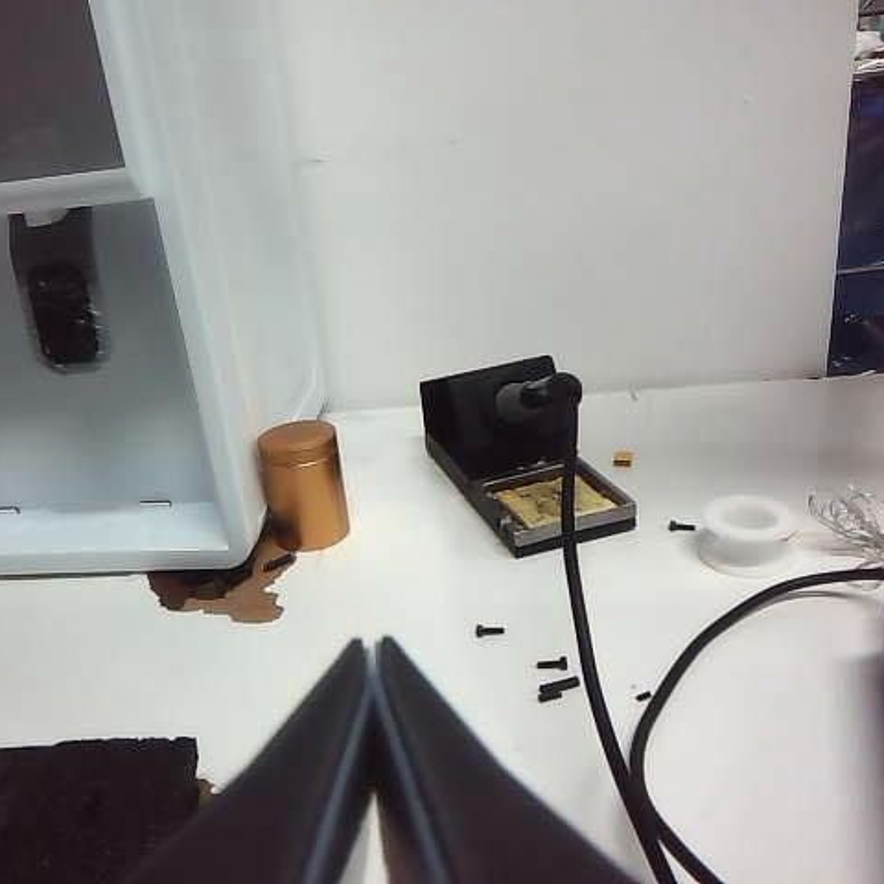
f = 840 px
### Does the width of the copper-coloured cylinder exceed 2 cm? Reply YES or NO.
YES

### Compute the real length of the copper-coloured cylinder.
I'd say 7.5 cm.

### What is the distance between the camera and the copper-coloured cylinder?
Close to 46.2 cm.

